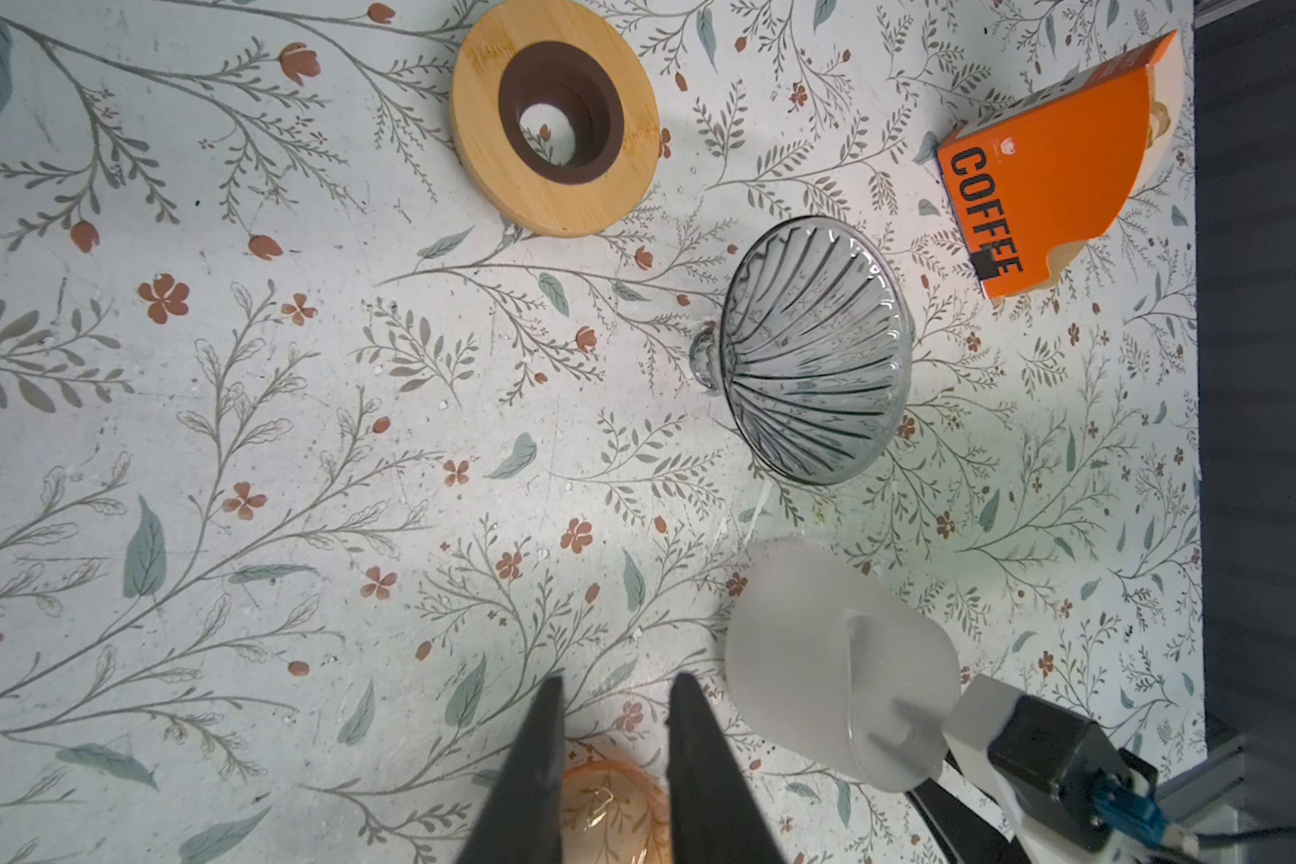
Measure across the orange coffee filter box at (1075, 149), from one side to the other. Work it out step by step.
Physical size ≈ 8.7 cm
Edges: (1048, 87), (1109, 226)
Size in pixels = √((1109 - 1048)² + (226 - 87)²) = 152 px
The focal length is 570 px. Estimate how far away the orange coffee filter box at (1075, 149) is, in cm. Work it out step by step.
Depth = focal length · physical size / size in pixels = 570 · 8.7 / 152 = 32.6 cm
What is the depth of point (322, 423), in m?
0.241
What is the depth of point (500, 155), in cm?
24.8
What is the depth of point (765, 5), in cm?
34.0
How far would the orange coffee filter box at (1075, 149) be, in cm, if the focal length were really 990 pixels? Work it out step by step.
Depth = focal length · physical size / size in pixels = 990 · 8.7 / 152 = 56.7 cm
